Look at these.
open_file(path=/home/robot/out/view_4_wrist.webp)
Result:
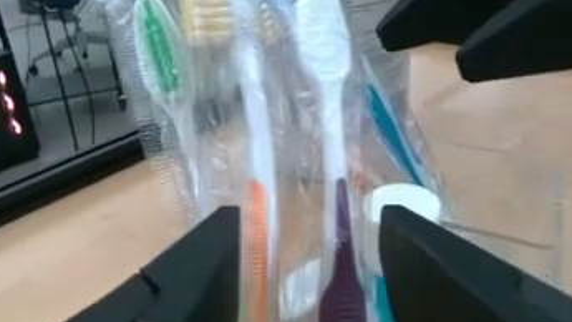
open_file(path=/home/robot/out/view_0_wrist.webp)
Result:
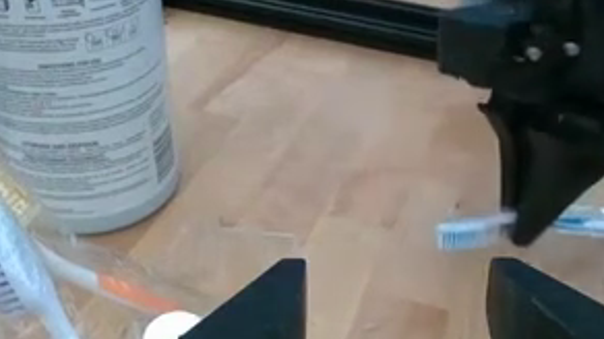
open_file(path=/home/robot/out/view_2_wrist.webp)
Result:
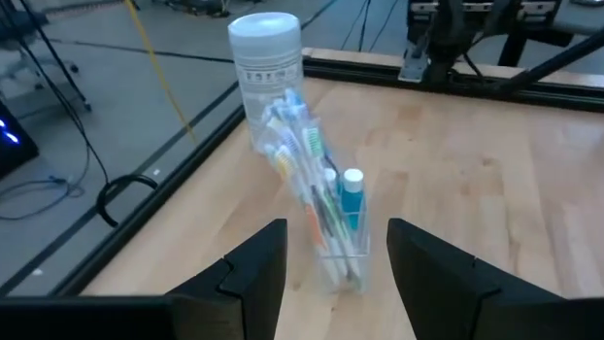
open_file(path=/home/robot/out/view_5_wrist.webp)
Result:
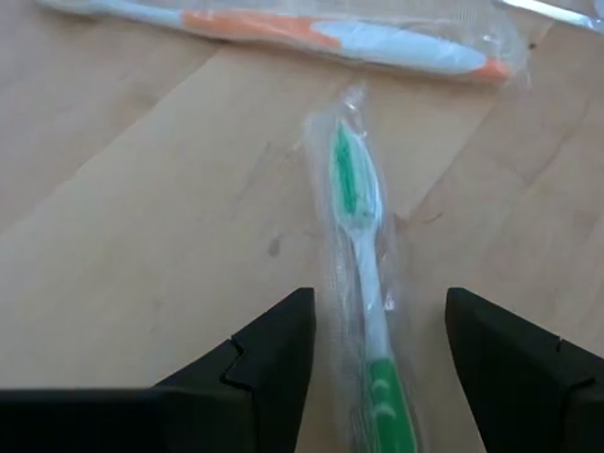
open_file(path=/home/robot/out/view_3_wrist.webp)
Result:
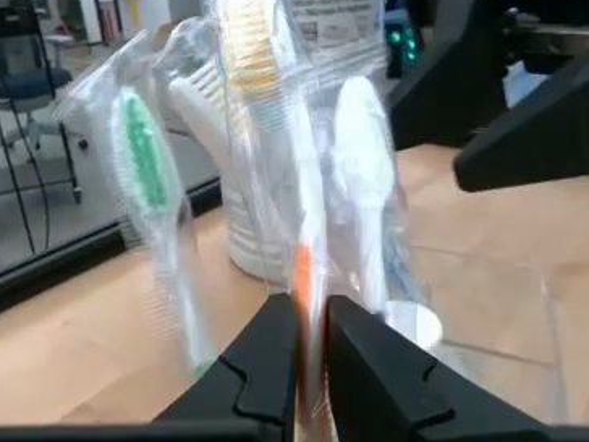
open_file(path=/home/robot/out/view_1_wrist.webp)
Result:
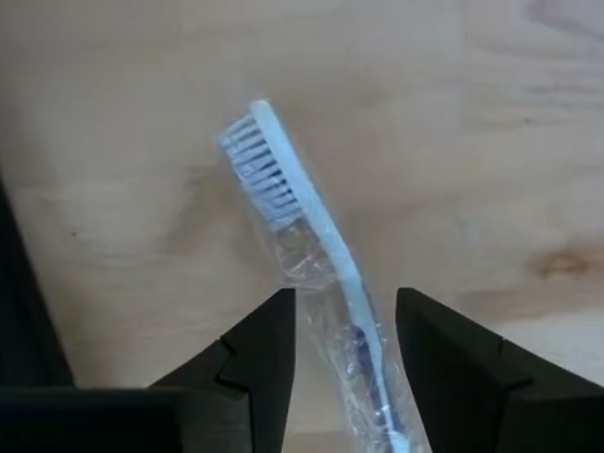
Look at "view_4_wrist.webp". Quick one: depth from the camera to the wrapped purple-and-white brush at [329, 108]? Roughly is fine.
124mm
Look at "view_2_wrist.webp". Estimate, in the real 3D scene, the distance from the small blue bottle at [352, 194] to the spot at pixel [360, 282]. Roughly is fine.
101mm
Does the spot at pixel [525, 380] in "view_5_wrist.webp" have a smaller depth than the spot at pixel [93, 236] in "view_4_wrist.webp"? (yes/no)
yes
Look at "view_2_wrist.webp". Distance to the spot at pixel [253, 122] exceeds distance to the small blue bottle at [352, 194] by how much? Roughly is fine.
150mm
